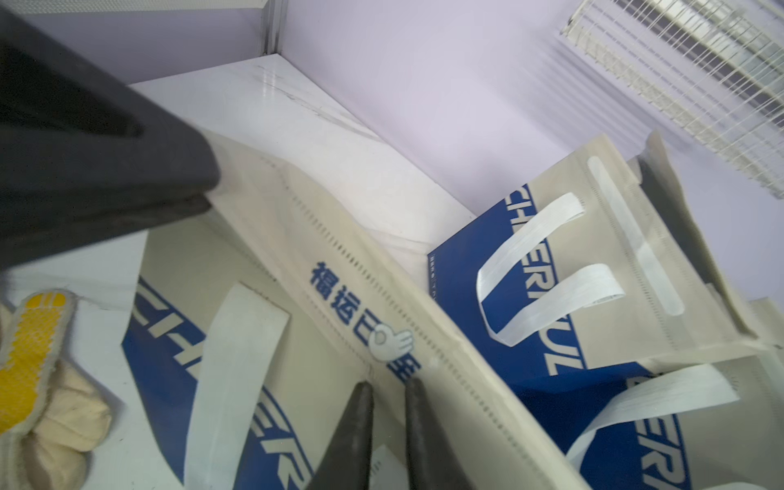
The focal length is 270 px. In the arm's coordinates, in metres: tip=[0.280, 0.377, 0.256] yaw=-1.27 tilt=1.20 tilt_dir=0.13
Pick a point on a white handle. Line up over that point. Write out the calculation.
White handle: at (592, 286)
Going straight down, the gripper lands at: (389, 396)
Error right in the picture ≈ 0.172 m
Error up in the picture ≈ 0.088 m
Picture right, in the arm's axes = (cos(yaw), sin(yaw)) = (cos(-1.27), sin(-1.27)) = (0.296, -0.955)
Picture up, in the arm's axes = (-sin(yaw), cos(yaw)) = (0.955, 0.296)
Move = error right × picture right + error up × picture up = 0.172 × (0.296, -0.955) + 0.088 × (0.955, 0.296) = (0.135, -0.138) m
Target = tip + move = (0.280, 0.377) + (0.135, -0.138) = (0.415, 0.239) m
Distance to move = √(0.135² + (-0.138)²) = 0.193 m
Lined up before the move (within 0.02 m)? 0.193 ≥ 0.02, so no
